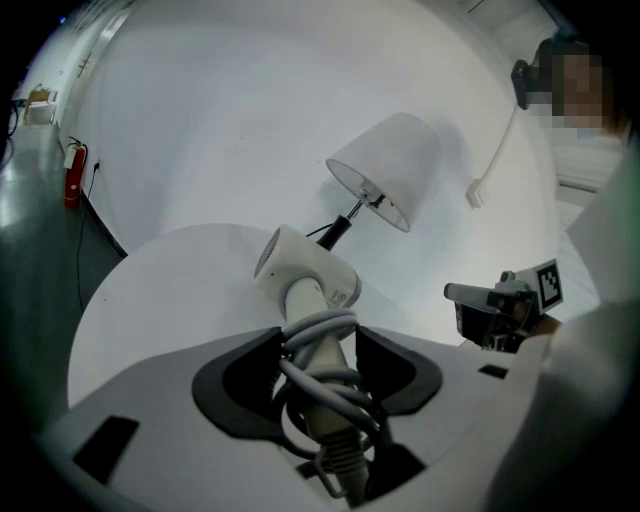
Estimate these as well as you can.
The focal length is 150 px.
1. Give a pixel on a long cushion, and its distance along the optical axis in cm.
I don't see a long cushion.
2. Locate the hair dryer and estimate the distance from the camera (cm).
(306, 267), 13 centimetres
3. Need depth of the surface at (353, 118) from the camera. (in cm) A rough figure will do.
roughly 36 centimetres
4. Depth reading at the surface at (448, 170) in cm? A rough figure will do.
roughly 41 centimetres
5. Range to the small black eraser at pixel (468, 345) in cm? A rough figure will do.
I can't see the small black eraser here.
